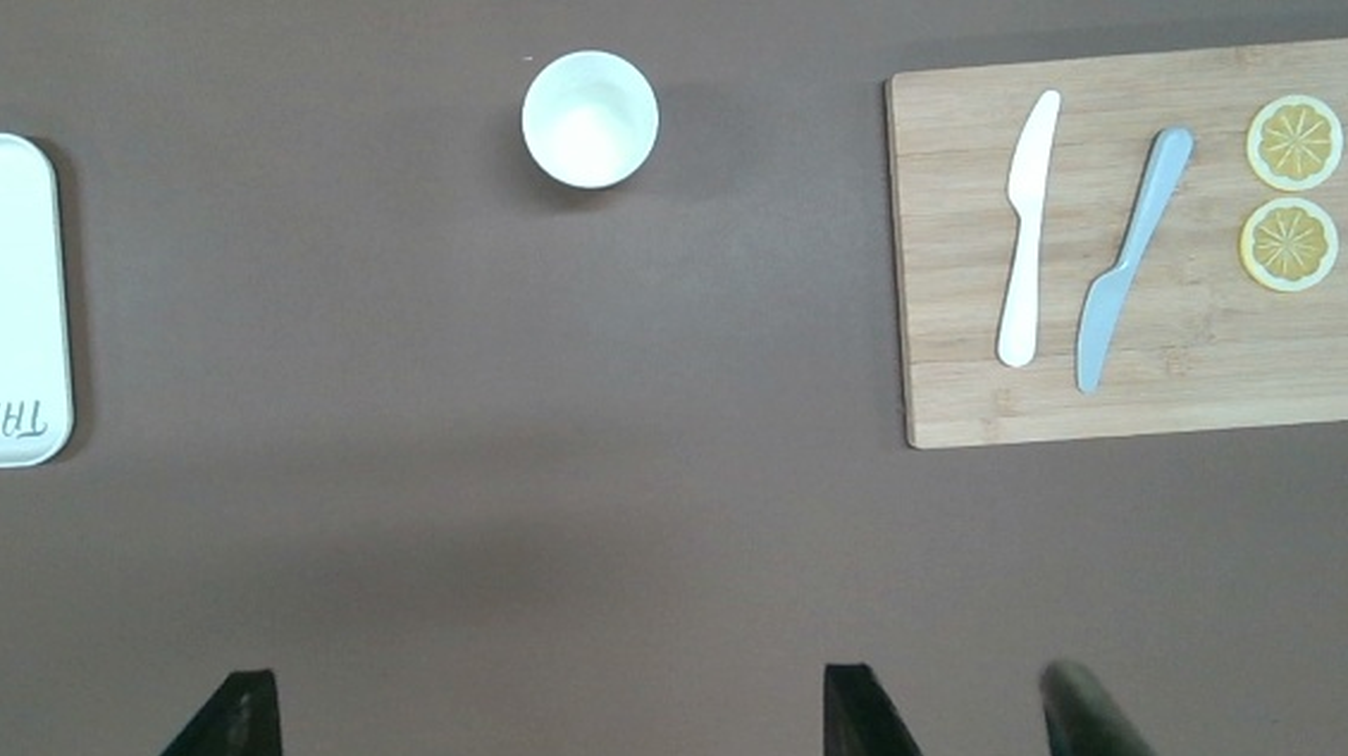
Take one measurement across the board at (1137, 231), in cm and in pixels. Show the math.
Real size ≈ 24.0 cm
Edge pixels: (1125, 56), (1151, 432)
Size in the image = √((1151 - 1125)² + (432 - 56)²) = 377 px
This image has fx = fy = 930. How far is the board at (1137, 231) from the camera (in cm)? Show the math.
Depth = focal length · real size / size in the image = 930 · 24.0 / 377 = 59.2 cm
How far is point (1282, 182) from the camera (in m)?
0.58
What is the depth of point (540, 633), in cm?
61.8
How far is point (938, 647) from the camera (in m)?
0.61
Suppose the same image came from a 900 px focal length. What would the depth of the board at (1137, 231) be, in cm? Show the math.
Depth = focal length · real size / size in the image = 900 · 24.0 / 377 = 57.3 cm
